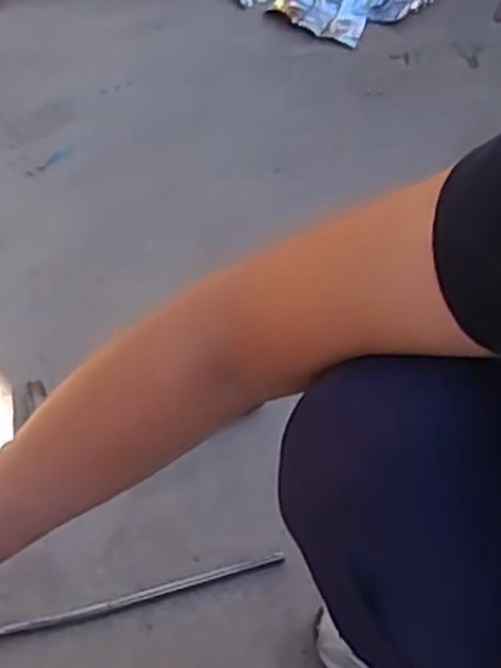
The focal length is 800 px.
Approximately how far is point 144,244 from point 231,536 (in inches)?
14.35

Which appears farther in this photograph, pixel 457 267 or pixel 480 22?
pixel 480 22

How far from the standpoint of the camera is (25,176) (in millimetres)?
1034

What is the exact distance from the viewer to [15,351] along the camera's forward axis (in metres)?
0.845

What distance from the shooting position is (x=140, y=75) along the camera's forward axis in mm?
1176

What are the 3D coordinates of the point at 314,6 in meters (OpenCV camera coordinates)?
(0.100, -0.500, 1.267)

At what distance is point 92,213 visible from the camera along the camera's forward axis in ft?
3.234

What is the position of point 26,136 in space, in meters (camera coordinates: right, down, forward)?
(-0.288, -0.254, 1.074)

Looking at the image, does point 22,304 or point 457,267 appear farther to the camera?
point 22,304

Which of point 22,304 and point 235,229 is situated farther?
point 235,229

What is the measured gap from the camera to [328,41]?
1237mm

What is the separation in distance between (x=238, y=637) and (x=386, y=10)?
99.5 centimetres

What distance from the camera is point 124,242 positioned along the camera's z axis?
37.23 inches

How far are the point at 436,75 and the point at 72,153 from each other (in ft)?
1.773

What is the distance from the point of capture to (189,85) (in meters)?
1.142

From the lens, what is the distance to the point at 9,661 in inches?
27.08

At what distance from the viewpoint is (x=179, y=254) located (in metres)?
0.945

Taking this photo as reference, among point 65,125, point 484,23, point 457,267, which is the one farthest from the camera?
point 484,23

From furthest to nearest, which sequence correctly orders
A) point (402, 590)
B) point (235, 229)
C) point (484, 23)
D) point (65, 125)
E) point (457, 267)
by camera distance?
point (484, 23)
point (65, 125)
point (235, 229)
point (402, 590)
point (457, 267)

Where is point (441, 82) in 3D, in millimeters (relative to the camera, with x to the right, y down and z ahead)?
(278, -363, 1182)

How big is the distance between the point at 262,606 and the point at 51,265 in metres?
0.431

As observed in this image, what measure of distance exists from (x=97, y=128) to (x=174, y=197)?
15.8 centimetres

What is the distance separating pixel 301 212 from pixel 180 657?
555mm
